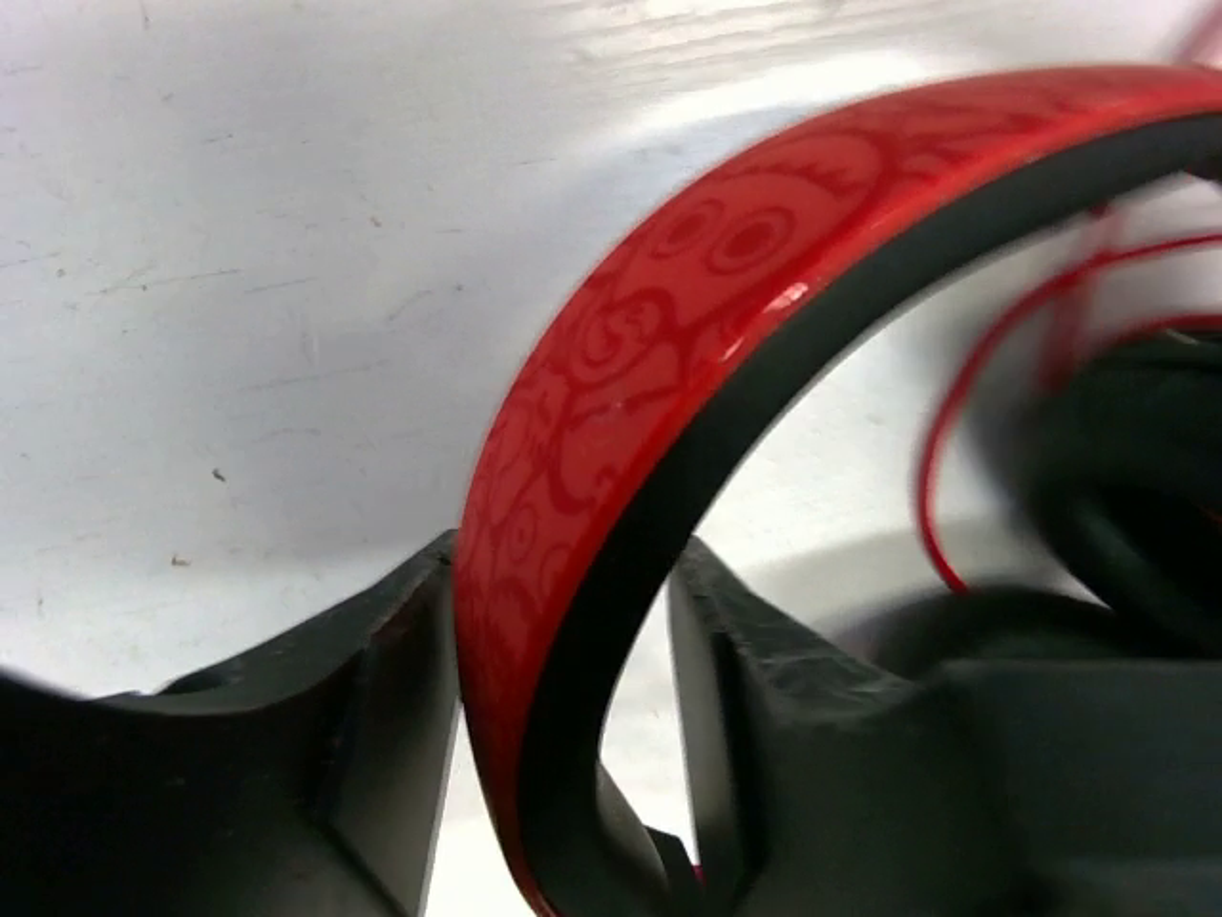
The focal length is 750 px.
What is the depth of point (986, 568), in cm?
19.1
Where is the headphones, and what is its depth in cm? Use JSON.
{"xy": [787, 253], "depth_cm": 8.1}
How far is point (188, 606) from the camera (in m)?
0.166
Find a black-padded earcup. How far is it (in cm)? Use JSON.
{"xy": [1121, 459], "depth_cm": 14.8}
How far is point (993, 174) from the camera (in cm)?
7.9
